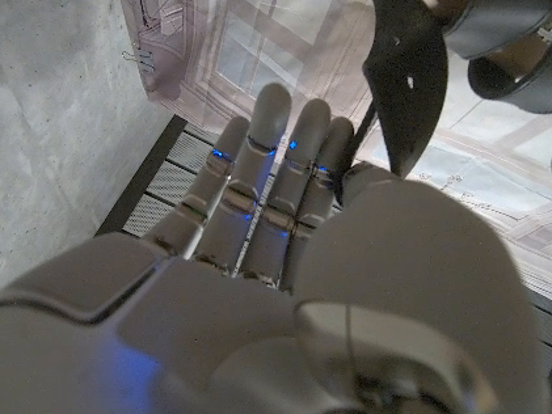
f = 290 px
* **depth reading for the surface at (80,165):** 896 millimeters.
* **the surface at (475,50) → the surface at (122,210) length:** 1394 millimeters.
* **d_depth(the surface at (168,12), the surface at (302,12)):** 106 millimeters.
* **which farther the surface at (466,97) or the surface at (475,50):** The surface at (466,97).
